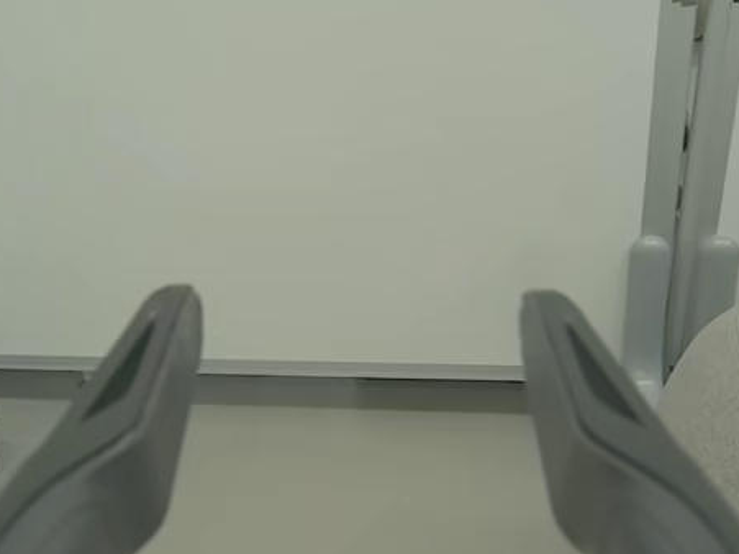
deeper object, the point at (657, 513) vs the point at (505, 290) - the point at (505, 290)
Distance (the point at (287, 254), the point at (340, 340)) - 118 mm
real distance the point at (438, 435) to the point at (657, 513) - 859 mm
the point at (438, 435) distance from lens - 920 mm
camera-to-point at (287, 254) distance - 873 mm
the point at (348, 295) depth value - 887 mm
